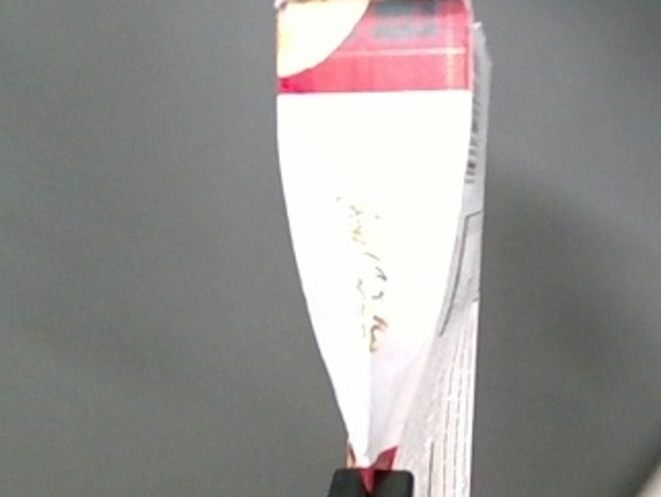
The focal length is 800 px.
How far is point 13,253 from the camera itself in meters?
0.52

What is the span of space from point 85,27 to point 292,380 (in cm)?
24.4

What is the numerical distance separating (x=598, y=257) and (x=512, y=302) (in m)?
0.06

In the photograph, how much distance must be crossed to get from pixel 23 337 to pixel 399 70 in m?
0.44

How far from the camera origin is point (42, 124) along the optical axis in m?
0.50

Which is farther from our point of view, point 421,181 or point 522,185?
point 522,185

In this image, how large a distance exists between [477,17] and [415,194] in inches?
12.43

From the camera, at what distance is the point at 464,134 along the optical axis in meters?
0.15

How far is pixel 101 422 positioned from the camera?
53.7cm

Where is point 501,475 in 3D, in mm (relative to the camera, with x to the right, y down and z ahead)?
(108, 142, 489)

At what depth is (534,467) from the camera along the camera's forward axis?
19.02 inches

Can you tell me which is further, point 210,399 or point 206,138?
point 210,399

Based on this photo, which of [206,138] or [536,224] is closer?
[536,224]

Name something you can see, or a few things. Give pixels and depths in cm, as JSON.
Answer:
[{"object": "red cookie box", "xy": [378, 265], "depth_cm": 15.1}]

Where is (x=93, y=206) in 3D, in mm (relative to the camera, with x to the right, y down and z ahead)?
(-143, -26, 506)

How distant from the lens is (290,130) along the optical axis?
159mm

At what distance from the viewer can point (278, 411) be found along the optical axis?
1.674 feet

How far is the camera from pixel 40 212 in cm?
51.4
